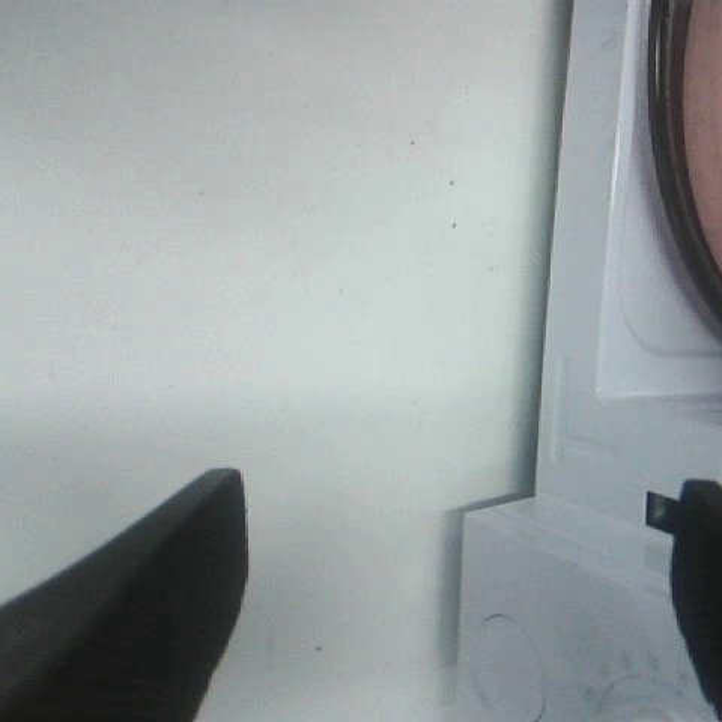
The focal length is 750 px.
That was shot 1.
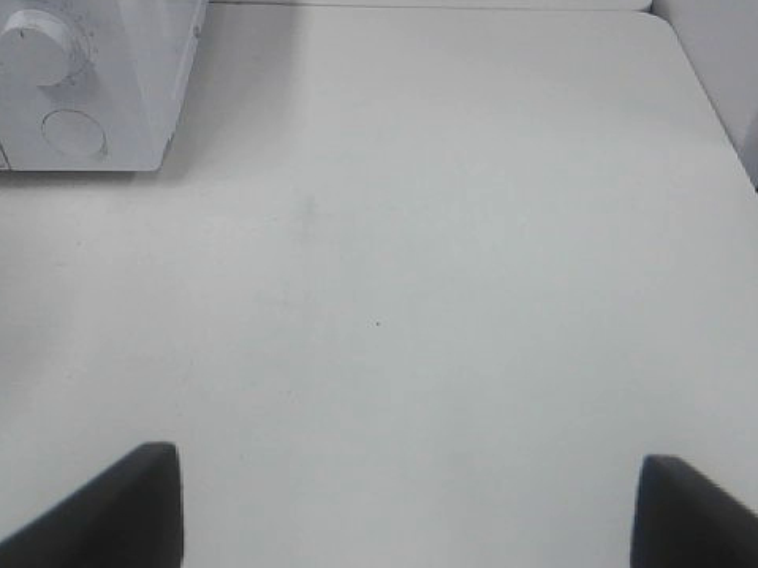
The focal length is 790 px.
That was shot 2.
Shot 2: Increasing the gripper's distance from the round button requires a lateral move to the right.
